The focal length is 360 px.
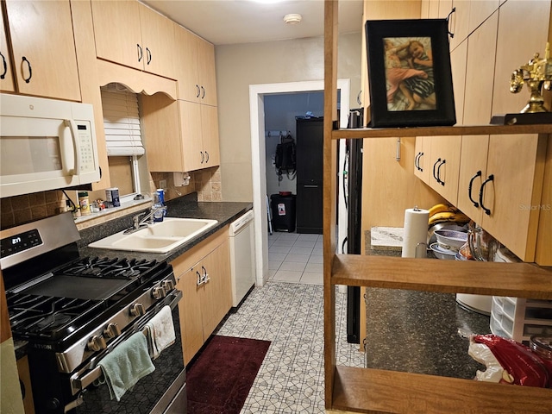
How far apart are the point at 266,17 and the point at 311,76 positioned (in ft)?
2.61

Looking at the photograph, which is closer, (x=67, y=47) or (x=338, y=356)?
(x=67, y=47)

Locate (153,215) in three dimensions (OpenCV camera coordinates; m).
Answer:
(-1.00, 0.07, 2.92)

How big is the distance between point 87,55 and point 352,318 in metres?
2.50

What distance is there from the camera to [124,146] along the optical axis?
114 inches

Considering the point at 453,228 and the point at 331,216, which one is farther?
the point at 453,228

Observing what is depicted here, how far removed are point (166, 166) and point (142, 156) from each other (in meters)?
0.23

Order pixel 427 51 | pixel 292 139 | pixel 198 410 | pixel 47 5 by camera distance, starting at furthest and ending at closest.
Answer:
pixel 292 139, pixel 198 410, pixel 47 5, pixel 427 51

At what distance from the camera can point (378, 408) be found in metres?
0.94

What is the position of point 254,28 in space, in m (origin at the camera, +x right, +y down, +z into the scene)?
(-0.19, -1.55, 3.09)

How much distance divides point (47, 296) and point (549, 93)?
1.94 m

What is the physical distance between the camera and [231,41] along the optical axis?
3.49 metres

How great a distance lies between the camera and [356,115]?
2322mm

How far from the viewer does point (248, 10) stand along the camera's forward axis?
2688 mm

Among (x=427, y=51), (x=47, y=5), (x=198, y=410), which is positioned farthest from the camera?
(x=198, y=410)

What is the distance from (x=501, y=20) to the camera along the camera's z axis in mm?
976

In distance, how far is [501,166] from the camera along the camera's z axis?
976mm

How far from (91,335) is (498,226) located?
151cm

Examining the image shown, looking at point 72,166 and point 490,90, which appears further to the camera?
point 72,166

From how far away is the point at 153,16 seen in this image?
103 inches

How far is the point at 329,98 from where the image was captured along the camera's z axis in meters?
0.84

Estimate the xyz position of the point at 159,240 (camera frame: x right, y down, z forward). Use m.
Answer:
(-0.87, 0.25, 2.68)

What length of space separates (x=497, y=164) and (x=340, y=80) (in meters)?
2.62
